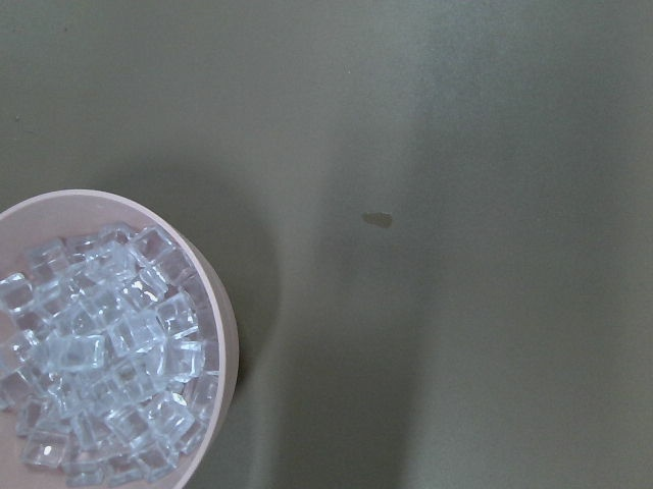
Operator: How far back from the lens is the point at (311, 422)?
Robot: 33.7 centimeters
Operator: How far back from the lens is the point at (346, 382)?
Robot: 33.6 centimeters
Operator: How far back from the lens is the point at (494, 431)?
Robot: 31.4 centimeters
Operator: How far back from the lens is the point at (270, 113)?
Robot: 37.1 centimeters
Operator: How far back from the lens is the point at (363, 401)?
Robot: 33.2 centimeters
